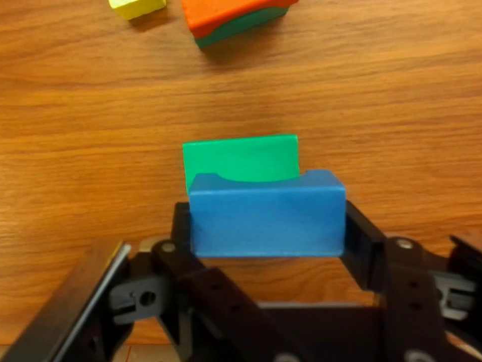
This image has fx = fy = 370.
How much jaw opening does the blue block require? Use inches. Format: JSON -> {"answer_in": 1.2}
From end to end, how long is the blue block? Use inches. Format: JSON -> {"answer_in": 2.4}
